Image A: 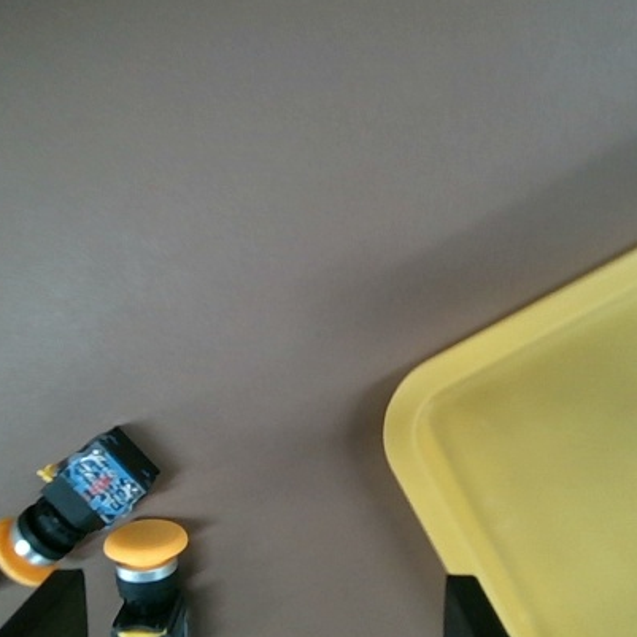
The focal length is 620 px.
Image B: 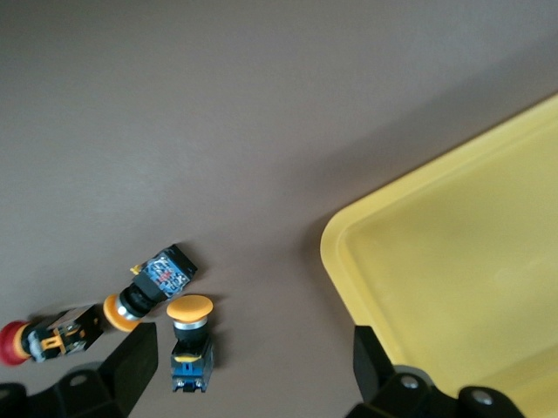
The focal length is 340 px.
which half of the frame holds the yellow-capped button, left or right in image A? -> Left.
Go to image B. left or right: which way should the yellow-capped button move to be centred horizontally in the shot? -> Right.
